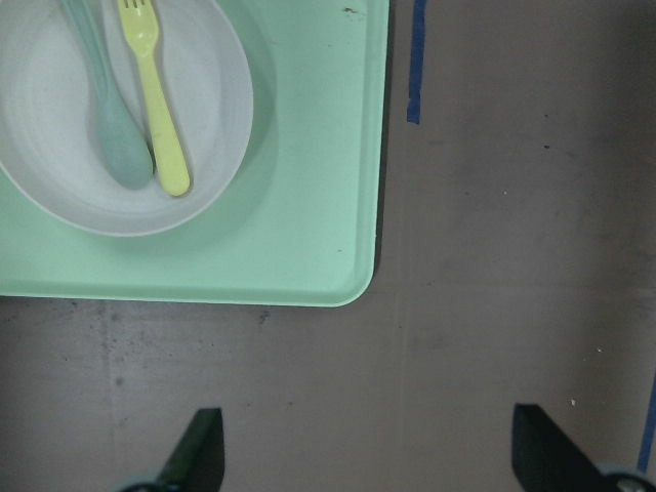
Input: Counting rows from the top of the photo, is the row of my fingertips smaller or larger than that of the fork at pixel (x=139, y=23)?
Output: larger
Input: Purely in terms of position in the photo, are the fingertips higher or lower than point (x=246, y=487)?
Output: higher
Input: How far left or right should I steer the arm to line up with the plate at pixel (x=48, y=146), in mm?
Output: left by 229
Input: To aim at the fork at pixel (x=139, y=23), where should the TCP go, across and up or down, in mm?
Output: left by 151, up by 200
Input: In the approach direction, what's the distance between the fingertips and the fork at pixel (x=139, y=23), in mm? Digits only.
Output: 202
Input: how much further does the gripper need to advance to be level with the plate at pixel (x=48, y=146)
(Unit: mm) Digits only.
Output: 213
